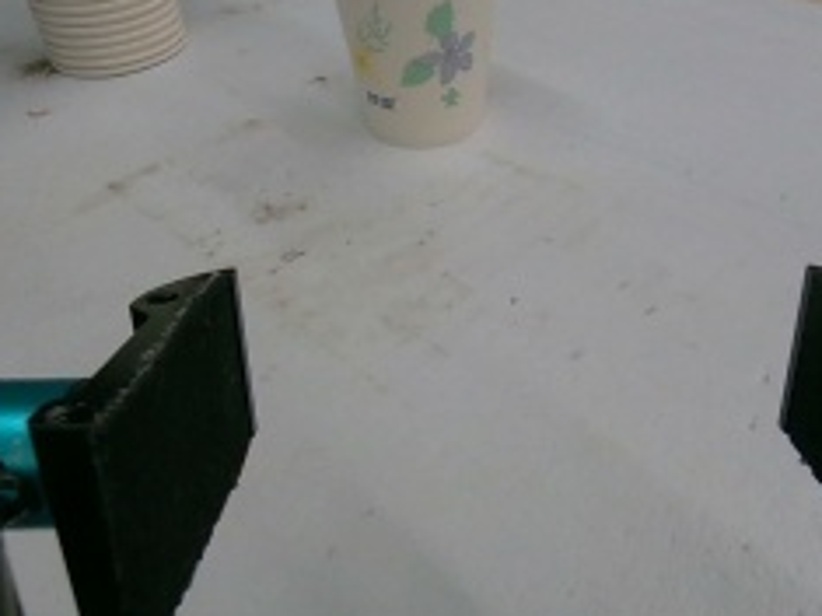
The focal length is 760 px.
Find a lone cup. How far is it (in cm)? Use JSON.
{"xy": [414, 40], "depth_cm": 29.0}
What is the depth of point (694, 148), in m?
0.316
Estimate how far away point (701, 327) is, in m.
0.240
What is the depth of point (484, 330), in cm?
24.3
